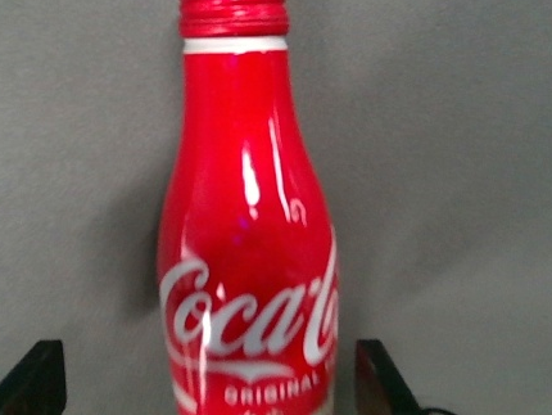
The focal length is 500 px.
the surface at (181, 342) or the surface at (414, 332) in front: The surface at (181, 342).
sensor-to-surface at (257, 377) distance: 134 mm.
the bottle at (248, 256) distance to camera: 127 mm.
